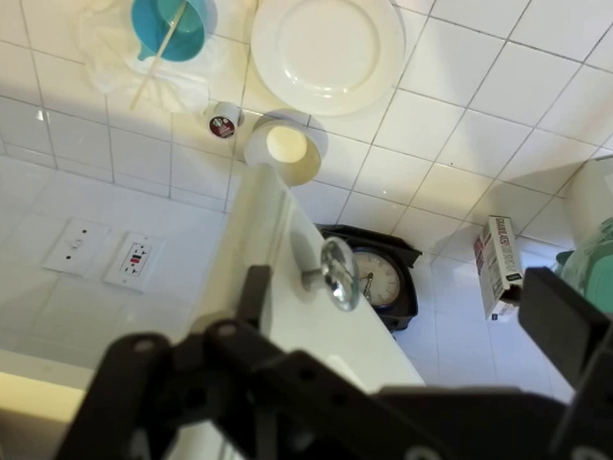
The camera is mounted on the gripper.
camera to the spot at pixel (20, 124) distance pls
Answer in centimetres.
84.4 centimetres.
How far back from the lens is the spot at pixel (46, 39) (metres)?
0.709 metres.
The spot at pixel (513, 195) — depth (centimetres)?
81.7 centimetres.
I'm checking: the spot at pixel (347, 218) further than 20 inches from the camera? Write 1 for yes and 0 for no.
1
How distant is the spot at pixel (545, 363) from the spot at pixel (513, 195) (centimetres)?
33.8 centimetres.
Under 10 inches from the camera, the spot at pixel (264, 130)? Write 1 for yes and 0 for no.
0
